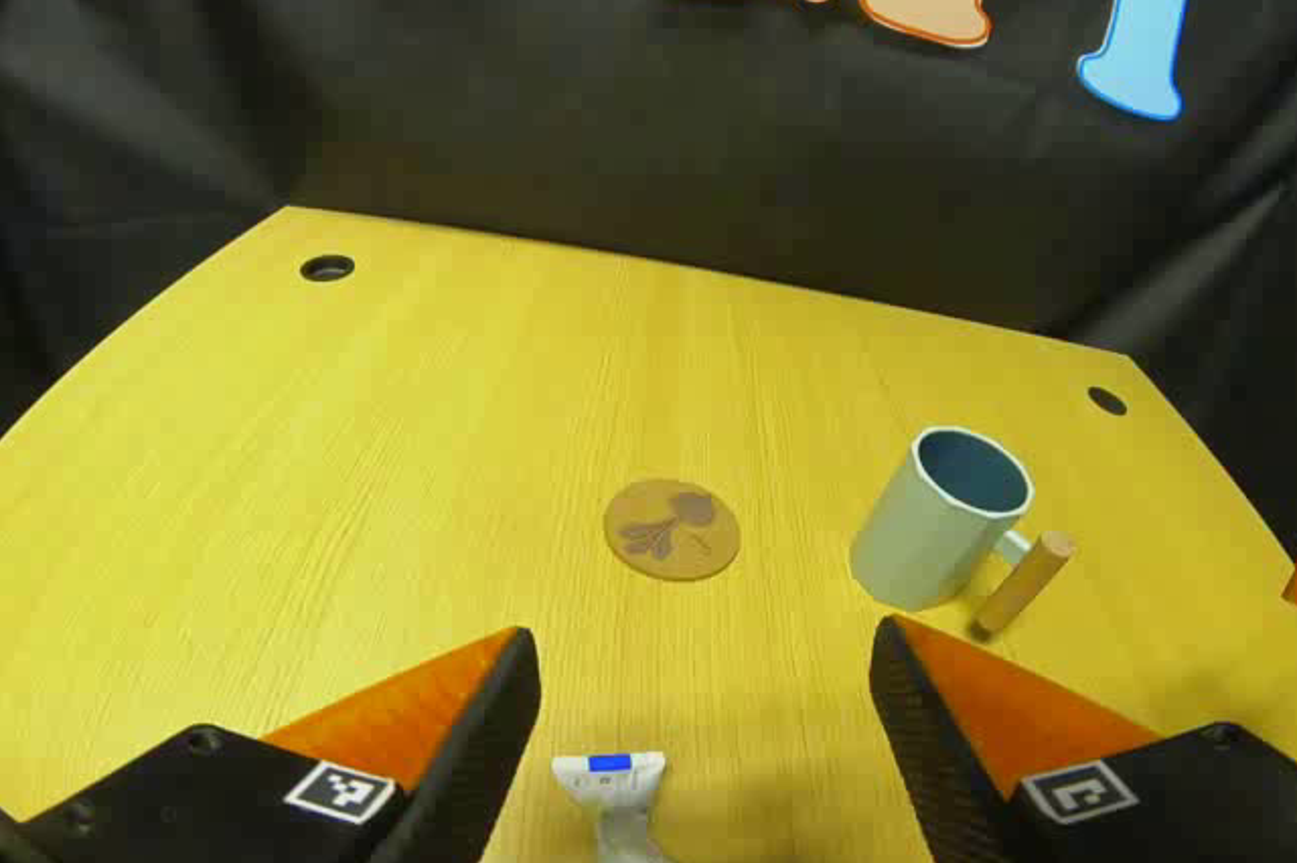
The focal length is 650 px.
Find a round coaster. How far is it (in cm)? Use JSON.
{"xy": [671, 527], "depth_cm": 36.0}
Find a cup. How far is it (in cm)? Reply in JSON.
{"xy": [941, 517], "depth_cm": 29.6}
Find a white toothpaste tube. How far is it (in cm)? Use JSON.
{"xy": [598, 780], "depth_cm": 21.5}
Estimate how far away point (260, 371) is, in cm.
38.1
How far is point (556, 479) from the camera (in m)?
0.376
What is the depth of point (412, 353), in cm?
44.6
